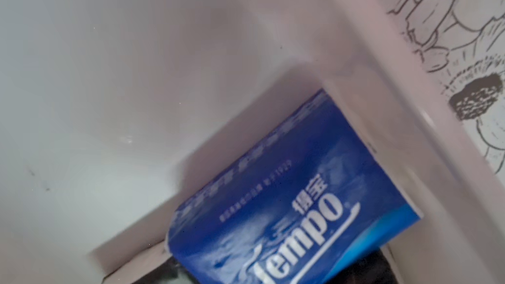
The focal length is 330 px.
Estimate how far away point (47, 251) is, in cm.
14.1
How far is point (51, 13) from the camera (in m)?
0.114
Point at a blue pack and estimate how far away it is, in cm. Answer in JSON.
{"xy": [304, 206], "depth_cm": 10.8}
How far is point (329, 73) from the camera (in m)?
0.125
